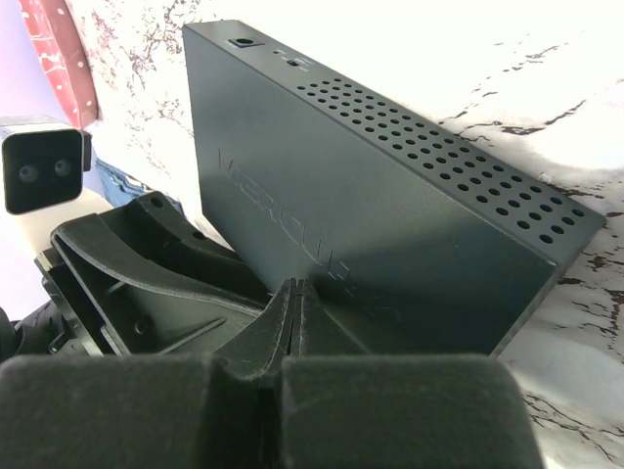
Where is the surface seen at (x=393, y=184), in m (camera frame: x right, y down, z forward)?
(0.020, -0.012, 0.095)

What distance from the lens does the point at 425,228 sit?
9.2 cm

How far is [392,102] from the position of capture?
0.375 ft

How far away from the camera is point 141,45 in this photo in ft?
0.882

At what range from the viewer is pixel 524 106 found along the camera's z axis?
0.289 ft

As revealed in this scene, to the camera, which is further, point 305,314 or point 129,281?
point 129,281

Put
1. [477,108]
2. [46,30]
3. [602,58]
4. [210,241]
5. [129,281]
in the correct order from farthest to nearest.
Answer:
[46,30] → [210,241] → [129,281] → [477,108] → [602,58]

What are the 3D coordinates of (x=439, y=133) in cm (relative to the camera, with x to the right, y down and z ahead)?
(3.4, -2.7, 10.3)

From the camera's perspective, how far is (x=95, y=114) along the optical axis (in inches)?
18.31

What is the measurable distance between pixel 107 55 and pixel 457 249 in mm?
379

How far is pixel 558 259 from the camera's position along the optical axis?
71mm

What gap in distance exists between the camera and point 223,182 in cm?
17.9

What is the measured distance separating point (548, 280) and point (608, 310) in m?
0.032

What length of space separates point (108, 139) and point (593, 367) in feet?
1.742

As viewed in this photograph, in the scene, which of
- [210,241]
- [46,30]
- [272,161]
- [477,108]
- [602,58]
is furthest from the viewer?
[46,30]

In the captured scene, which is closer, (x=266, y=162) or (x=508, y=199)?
(x=508, y=199)

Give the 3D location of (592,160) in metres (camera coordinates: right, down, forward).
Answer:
(0.060, -0.016, 0.082)

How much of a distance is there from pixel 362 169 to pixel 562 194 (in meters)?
0.047

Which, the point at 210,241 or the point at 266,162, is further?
the point at 210,241

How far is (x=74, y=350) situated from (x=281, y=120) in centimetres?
17.8

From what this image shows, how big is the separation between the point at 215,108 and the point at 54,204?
0.398ft

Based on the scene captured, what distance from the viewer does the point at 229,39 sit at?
5.59 inches

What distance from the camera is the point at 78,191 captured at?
221mm
